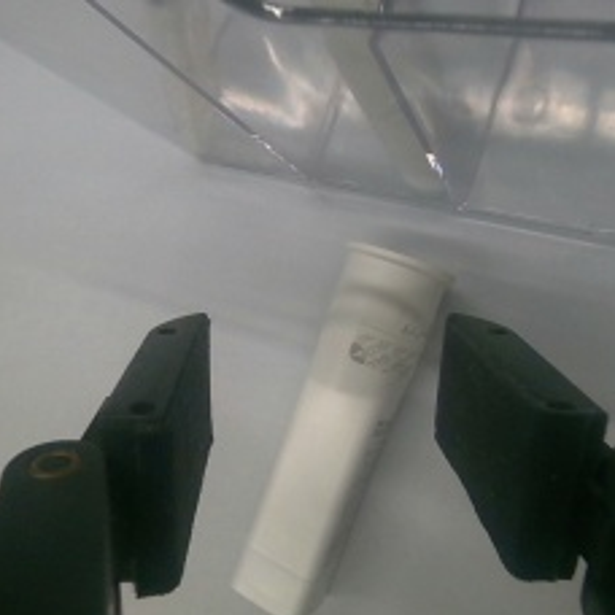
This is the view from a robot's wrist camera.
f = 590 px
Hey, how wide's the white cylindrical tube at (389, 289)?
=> 20 millimetres
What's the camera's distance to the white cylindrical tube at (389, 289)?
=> 130 millimetres
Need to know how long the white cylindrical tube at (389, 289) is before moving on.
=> 89 millimetres
